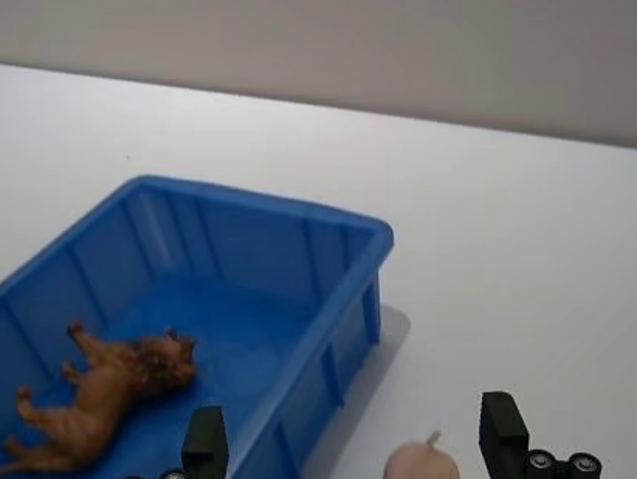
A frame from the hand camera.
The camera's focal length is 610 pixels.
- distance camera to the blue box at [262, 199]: 13.9 in.
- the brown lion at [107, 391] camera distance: 12.4 in.
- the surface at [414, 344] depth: 13.7 in.
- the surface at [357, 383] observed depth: 13.0 in.
